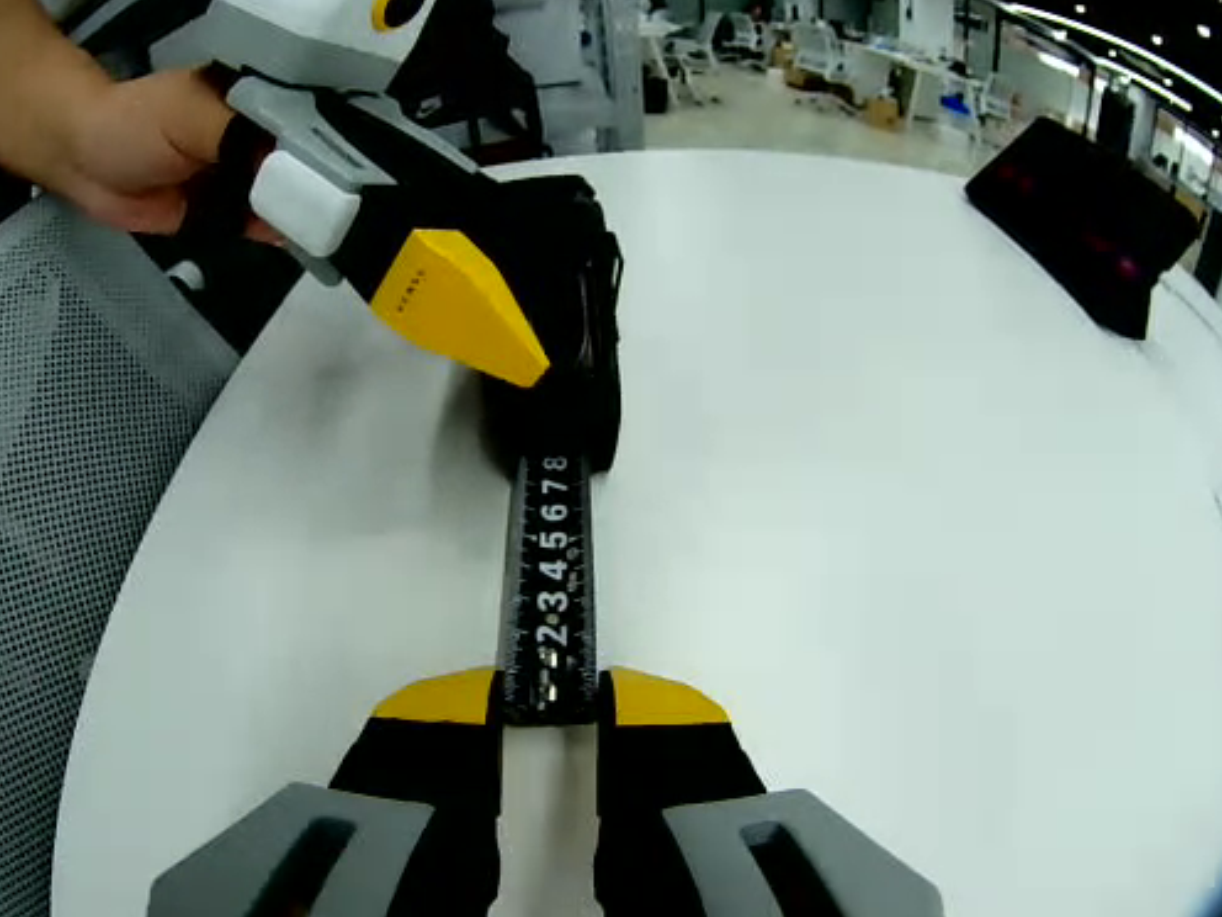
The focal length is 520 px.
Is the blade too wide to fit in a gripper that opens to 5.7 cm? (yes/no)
No
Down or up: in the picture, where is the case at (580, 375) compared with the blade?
Up
